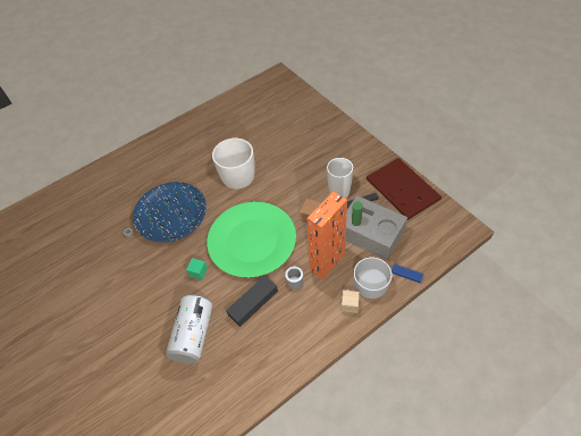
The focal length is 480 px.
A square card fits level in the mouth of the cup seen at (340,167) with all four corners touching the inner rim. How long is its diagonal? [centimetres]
5.4

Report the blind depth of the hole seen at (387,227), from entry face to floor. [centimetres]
0.8

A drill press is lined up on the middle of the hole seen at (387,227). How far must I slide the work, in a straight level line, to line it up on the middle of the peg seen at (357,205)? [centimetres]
6.7

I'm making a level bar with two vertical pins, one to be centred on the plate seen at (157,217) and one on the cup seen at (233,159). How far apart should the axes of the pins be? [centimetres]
19.4

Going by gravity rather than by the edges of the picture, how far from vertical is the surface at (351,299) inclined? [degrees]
88

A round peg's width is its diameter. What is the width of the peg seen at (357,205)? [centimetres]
2.2

